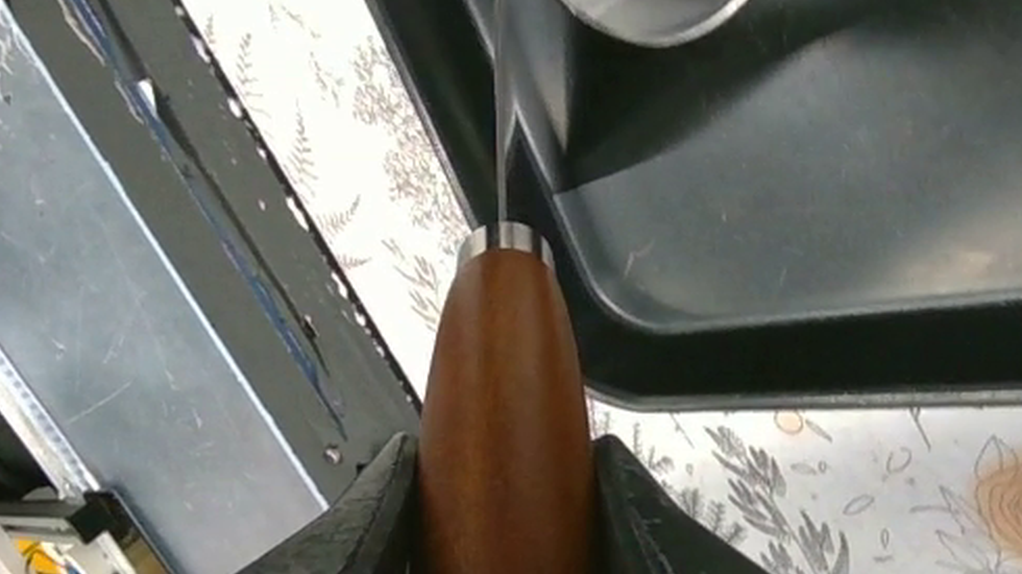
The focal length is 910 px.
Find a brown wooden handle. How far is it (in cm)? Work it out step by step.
Position in the image: (505, 468)
Edges: (422, 434), (587, 434)
Span in pixels = 587 - 422 = 165 px
Physical span ≈ 2.4 cm
Distance = focal length × physical span / span in pixels = 910 × 2.4 / 165 = 13.2 cm
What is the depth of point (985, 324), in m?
0.23
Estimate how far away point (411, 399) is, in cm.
39.9
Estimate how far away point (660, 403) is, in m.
0.29
